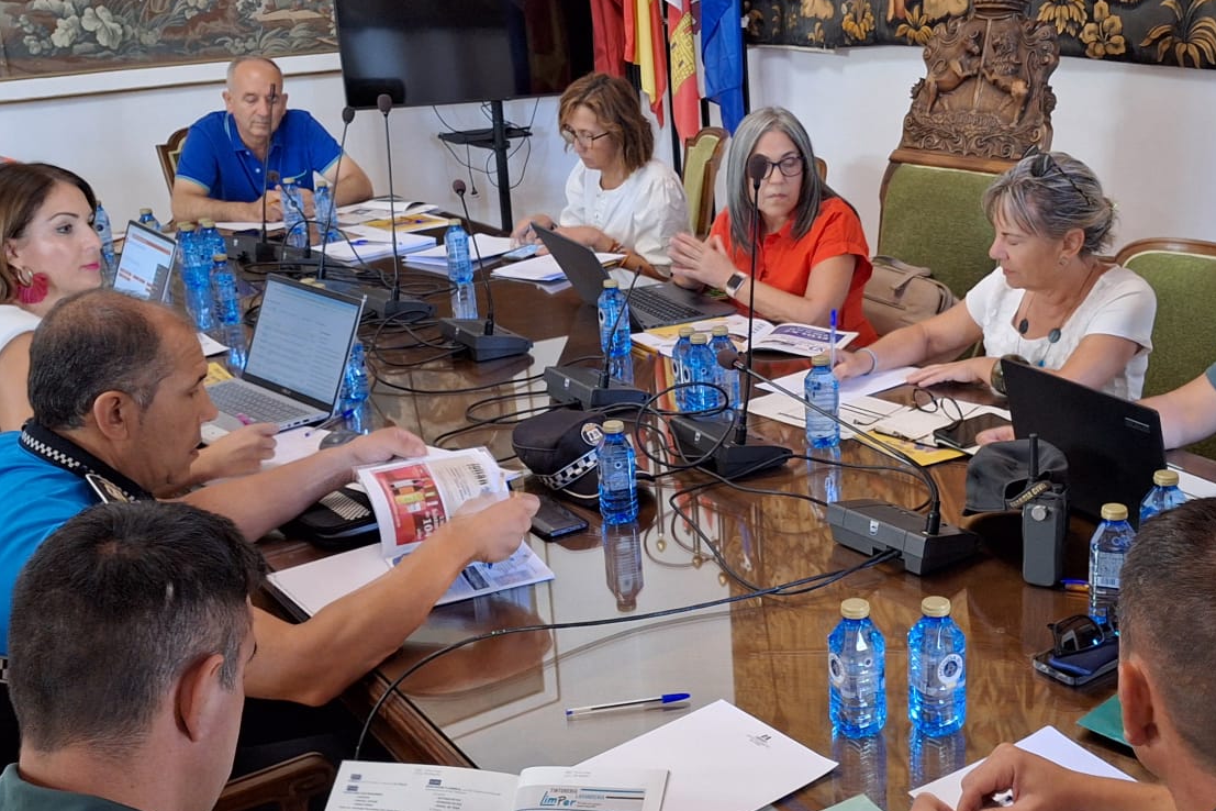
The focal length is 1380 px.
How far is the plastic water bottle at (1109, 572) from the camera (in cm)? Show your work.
Edge pixels: (1122, 503), (1097, 623)
Actual size across the view: about 15.3 cm
Apparent size = sqrt((1122 - 1097)^2 + (623 - 503)^2) = 123 px
Depth = focal length * actual size / apparent size = 1380 * 15.3 / 123 = 171.7 cm
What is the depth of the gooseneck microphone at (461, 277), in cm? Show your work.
Edge pixels: (448, 229), (517, 357)
Actual size across the view: about 31.3 cm
Apparent size = sqrt((517 - 448)^2 + (357 - 229)^2) = 145 px
Depth = focal length * actual size / apparent size = 1380 * 31.3 / 145 = 297.9 cm
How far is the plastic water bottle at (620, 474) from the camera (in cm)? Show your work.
Edge pixels: (614, 419), (618, 526)
Actual size across the view: about 16.3 cm
Apparent size = sqrt((618 - 614)^2 + (526 - 419)^2) = 107 px
Depth = focal length * actual size / apparent size = 1380 * 16.3 / 107 = 210.2 cm
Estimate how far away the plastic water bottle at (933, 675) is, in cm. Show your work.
Edge pixels: (937, 595), (936, 738)
Actual size across the view: about 15.3 cm
Apparent size = sqrt((937 - 936)^2 + (738 - 595)^2) = 143 px
Depth = focal length * actual size / apparent size = 1380 * 15.3 / 143 = 147.7 cm
